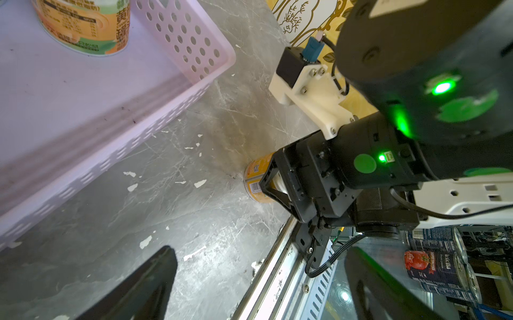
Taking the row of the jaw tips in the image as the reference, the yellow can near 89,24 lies above it.
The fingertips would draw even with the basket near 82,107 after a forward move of 11.7 cm.
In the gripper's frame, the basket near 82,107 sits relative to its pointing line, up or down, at 4.8 cm up.
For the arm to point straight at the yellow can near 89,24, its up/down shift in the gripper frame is 11.5 cm up.
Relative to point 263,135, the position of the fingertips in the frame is lower.
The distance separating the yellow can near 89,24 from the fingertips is 23.8 cm.
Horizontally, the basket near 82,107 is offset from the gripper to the left.
